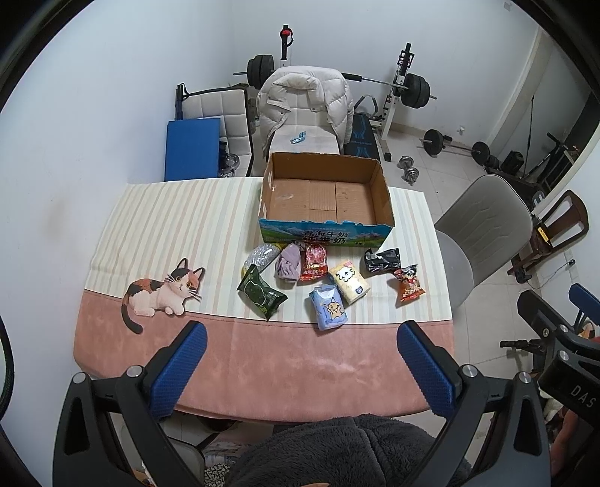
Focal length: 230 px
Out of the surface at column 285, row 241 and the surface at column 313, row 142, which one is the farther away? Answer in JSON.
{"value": "surface at column 313, row 142"}
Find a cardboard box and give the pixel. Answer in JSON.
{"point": [326, 204]}
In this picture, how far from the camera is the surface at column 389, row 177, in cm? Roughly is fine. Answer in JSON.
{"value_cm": 175}
